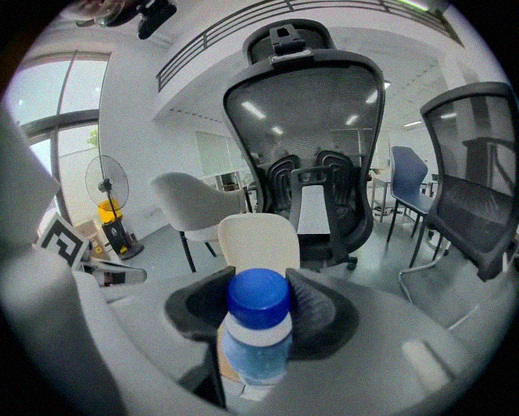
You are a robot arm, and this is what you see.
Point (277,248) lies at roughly 0.258 m from the camera.
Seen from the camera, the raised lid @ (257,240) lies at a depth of 0.266 m.
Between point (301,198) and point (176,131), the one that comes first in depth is point (301,198).
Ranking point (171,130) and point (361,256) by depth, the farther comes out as point (171,130).
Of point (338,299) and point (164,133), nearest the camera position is point (338,299).
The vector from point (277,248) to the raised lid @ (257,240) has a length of 0.048 m.
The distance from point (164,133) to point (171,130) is 0.236 m.
